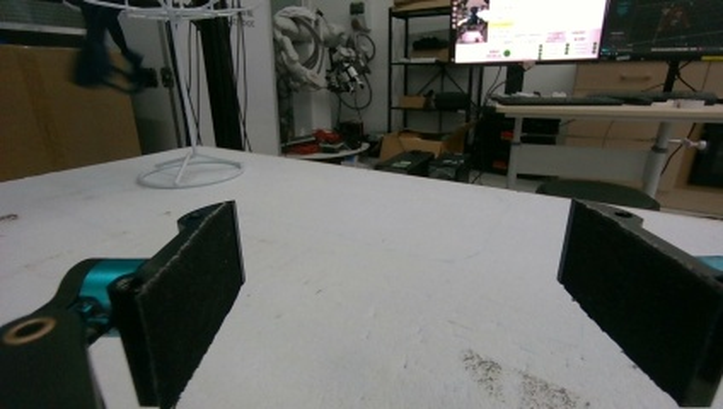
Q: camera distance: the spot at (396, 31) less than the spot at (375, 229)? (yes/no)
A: no
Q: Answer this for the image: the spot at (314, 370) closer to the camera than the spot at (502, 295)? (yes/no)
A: yes
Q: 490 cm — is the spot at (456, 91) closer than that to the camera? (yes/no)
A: yes
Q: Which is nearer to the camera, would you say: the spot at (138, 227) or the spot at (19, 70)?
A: the spot at (138, 227)
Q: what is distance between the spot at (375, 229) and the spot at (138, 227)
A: 22.1 cm
